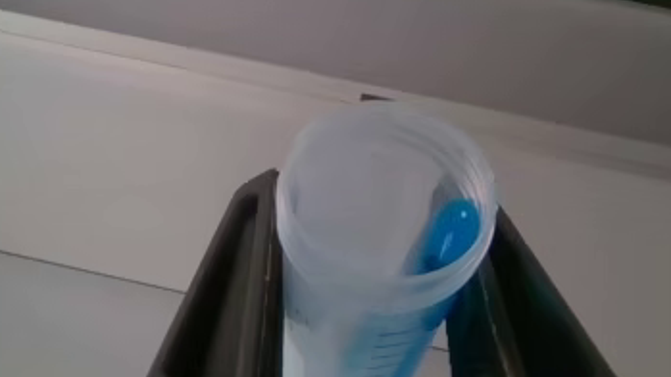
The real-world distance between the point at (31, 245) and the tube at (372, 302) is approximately 1054 millimetres.
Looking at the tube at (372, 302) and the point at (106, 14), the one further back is the point at (106, 14).
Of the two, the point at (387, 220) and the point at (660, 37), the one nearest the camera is the point at (387, 220).
